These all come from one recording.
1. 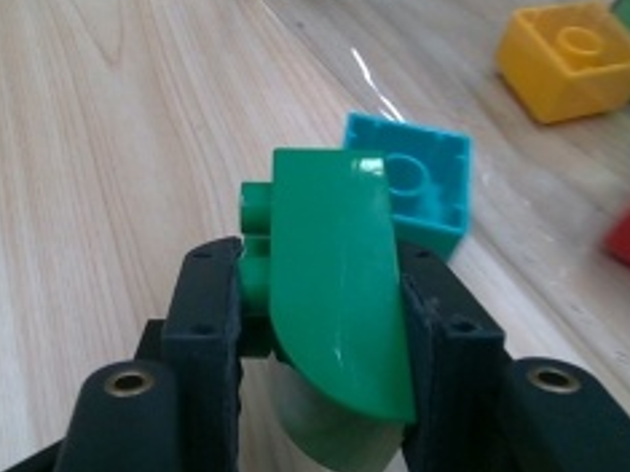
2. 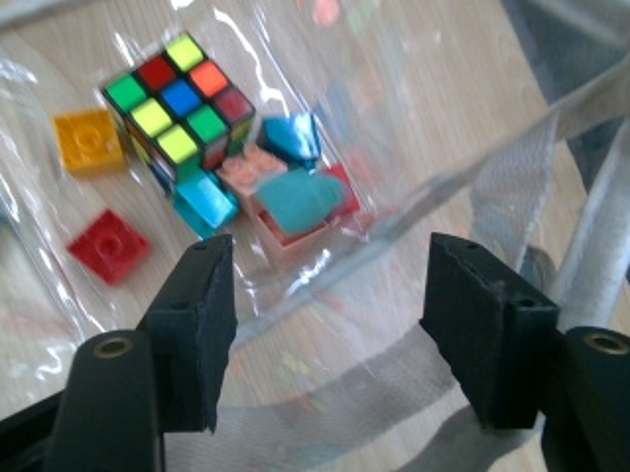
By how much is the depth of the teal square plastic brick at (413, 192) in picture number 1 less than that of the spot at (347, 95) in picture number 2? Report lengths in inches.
7.5 inches
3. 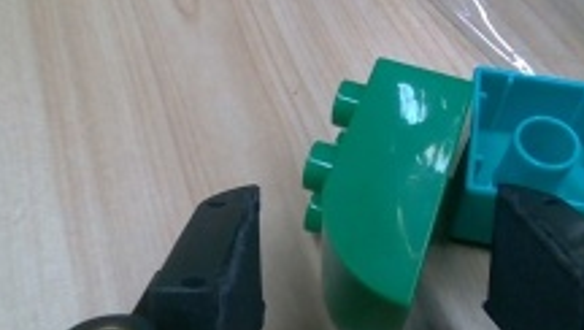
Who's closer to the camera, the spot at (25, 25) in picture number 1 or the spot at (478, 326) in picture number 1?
the spot at (478, 326) in picture number 1
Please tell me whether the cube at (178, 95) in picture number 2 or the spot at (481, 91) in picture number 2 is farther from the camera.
the spot at (481, 91) in picture number 2
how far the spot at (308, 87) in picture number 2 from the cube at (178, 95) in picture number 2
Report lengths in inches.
4.4 inches
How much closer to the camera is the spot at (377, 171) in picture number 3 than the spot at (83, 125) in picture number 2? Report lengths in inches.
5.3 inches
